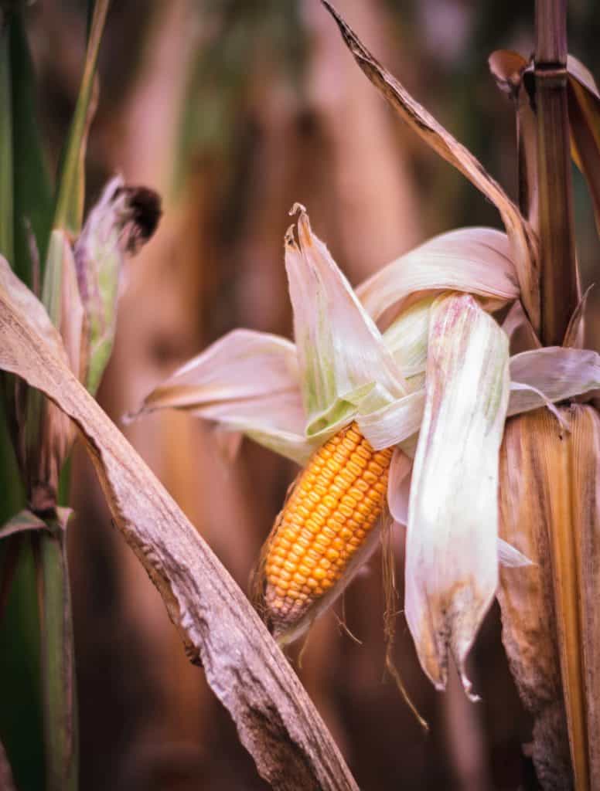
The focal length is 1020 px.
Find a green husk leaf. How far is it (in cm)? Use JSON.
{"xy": [107, 266], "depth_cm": 59.3}
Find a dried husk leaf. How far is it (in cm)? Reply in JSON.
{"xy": [456, 487], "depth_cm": 47.2}
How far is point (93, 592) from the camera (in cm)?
71.7
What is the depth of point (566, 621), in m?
0.500
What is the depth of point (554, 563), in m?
0.503
